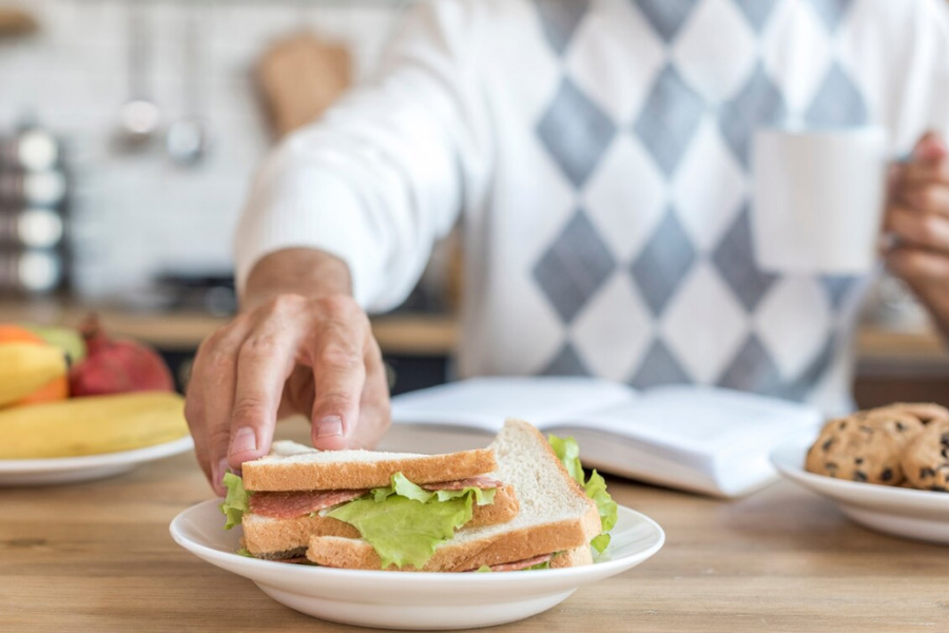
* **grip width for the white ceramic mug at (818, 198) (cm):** 9
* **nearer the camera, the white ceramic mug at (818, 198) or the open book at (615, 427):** open book
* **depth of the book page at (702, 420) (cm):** 97
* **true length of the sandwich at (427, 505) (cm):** 16
